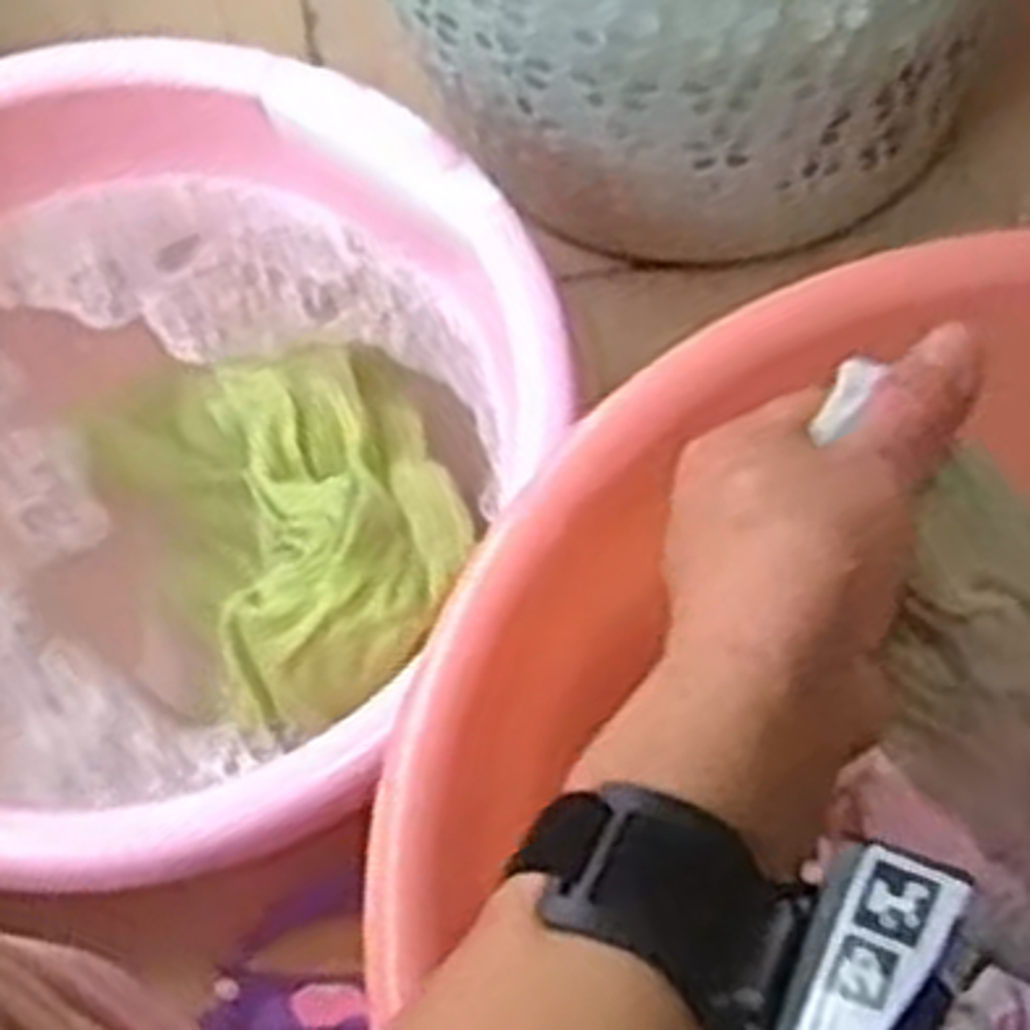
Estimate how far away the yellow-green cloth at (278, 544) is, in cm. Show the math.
Edges: (165, 368), (343, 720)
True span ≈ 15.3 cm
Span in the image = √((343 − 165)² + (720 − 368)²) = 394 px
Focal length ≈ 1950 px
Distance from the camera = focal length × true span / span in the image = 1950 × 15.3 / 394 = 75.7 cm
